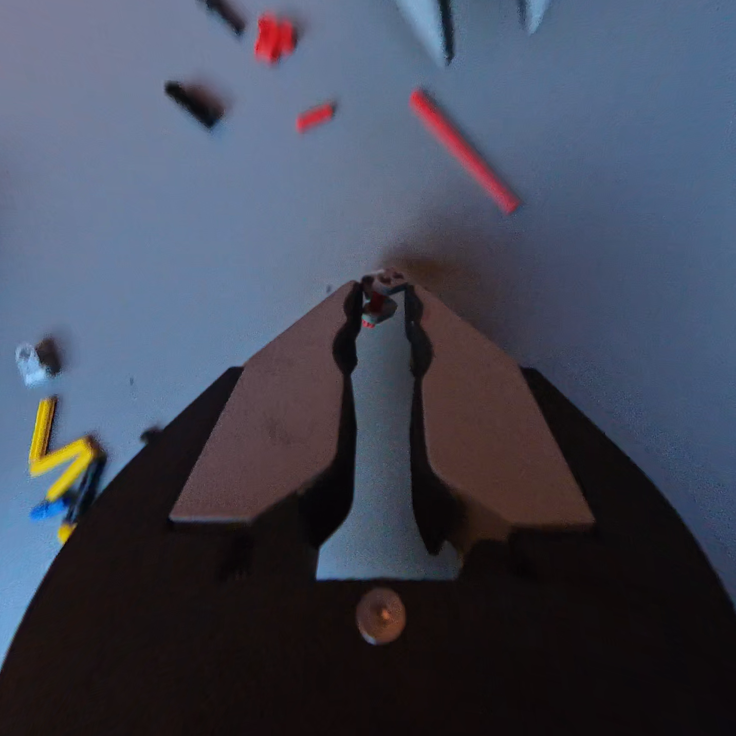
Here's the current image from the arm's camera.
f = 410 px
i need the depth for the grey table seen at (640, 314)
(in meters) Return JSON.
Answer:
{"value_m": 0.154}
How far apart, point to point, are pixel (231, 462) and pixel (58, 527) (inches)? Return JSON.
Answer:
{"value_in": 5.7}
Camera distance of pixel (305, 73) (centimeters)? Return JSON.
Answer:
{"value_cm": 16.4}
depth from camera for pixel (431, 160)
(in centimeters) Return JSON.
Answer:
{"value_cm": 16.0}
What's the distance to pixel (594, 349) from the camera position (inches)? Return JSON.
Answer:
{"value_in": 6.1}
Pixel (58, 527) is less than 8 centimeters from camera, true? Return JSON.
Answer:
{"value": false}
